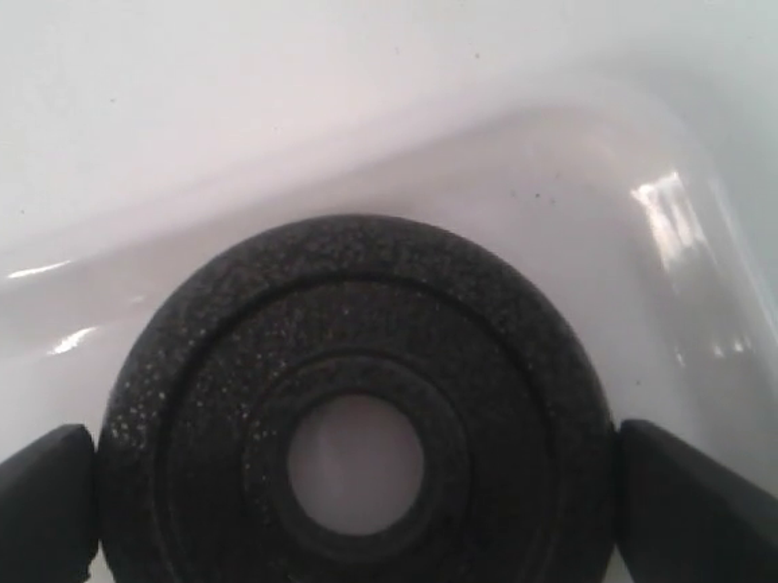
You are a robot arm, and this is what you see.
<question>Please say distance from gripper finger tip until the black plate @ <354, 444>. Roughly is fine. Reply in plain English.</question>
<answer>1 cm, roughly.</answer>
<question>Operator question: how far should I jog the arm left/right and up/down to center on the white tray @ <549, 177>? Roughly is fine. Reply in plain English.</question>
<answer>4 cm right and 5 cm up to line up with the white tray @ <549, 177>.</answer>
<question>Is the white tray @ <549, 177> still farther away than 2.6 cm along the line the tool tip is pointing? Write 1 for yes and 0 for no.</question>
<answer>1</answer>
